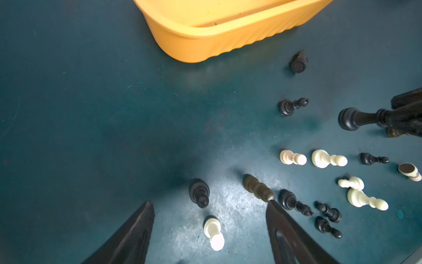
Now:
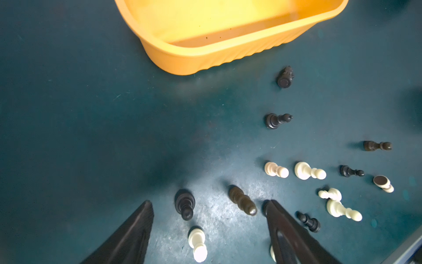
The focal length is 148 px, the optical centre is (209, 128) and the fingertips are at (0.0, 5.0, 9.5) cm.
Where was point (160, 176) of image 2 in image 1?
[174, 165]
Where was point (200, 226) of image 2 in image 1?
[215, 216]
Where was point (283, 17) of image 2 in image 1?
out of view
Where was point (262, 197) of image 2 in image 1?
[278, 186]
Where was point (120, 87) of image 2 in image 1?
[131, 77]
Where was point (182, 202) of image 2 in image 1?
[197, 190]
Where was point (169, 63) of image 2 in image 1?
[179, 47]
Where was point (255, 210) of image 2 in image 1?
[273, 197]
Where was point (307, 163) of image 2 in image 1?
[325, 150]
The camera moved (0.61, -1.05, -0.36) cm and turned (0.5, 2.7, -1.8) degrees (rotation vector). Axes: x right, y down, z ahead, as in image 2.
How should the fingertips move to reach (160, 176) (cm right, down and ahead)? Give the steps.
In image 1: (174, 165)
Lens distortion: small, but non-square pixels can throw off triangulation
Depth by eye ≈ 15.5 cm
Right of the camera ≈ -5.1 cm
Down from the camera ≈ 4.7 cm
From the fingertips = (right, down, depth) - fingertips = (-5.1, 4.7, 15.5) - (0.0, 5.0, 9.5) = (-5.1, -0.3, 6.0) cm
Would closing now pinch that exact spot? no
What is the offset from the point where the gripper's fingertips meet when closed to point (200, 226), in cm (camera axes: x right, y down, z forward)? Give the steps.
In image 1: (215, 216)
Lens distortion: small
With the camera's turn undone = (215, 216) rotated by (-0.5, -2.7, 1.8) degrees = (205, 218)
Parallax in y = 218 - 226 = -8 px, too small to triangulate
Depth by eye ≈ 15.9 cm
Right of the camera ≈ -0.9 cm
Down from the camera ≈ 9.9 cm
From the fingertips = (right, down, depth) - fingertips = (-0.9, 9.9, 15.9) - (0.0, 5.0, 9.5) = (-0.9, 4.9, 6.4) cm
Would closing now pinch that exact spot? no
